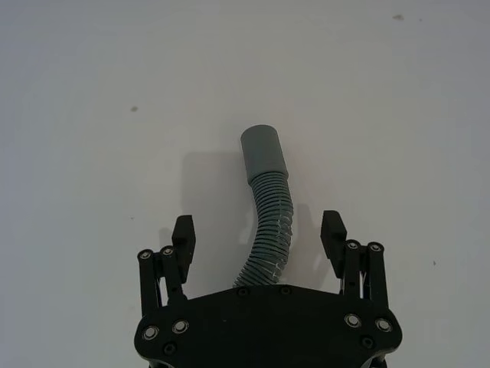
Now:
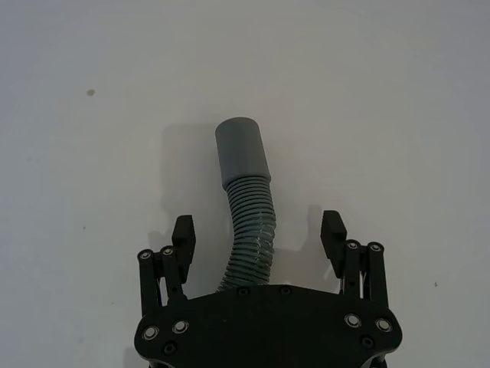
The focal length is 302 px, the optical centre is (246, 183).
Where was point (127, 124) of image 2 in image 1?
[163, 134]
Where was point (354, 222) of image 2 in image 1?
[361, 219]
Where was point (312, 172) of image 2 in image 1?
[324, 175]
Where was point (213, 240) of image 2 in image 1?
[237, 233]
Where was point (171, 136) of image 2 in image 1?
[201, 144]
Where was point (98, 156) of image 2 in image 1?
[138, 161]
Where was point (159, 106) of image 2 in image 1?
[191, 118]
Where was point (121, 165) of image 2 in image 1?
[158, 168]
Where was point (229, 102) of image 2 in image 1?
[251, 115]
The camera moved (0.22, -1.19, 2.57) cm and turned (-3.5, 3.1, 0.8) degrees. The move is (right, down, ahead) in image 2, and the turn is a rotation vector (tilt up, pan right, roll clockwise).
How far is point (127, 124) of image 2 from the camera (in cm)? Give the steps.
Match in image 1: (163, 134)
Lens distortion: small
Without the rotation = (163, 134) rotated by (3.5, -3.1, -0.8) degrees = (143, 115)
Shift in x = 143 − 127 = 16 px
Pixels from centre = 143 − 246 = -103 px
Depth = (focal length × move right − pixels from centre × move ahead) / shift = (302 × 0.22 − (-103) × 2.57) / 16 = (66.44 − (-264.71)) / 16 = 331.15 / 16 = 20.7 cm
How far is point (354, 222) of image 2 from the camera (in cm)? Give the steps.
Match in image 1: (361, 219)
Lens distortion: small
Without the rotation = (361, 219) rotated by (3.5, -3.1, -0.8) degrees = (342, 198)
Shift in y = 198 − 222 = -24 px
Pixels from centre = 198 − 183 = 15 px
Depth = (focal length × move down − pixels from centre × move ahead) / shift = (302 × (-1.19) − 15 × 2.57) / (-24) = (-359.38 − 38.55) / (-24) = -397.93 / (-24) = 16.6 cm
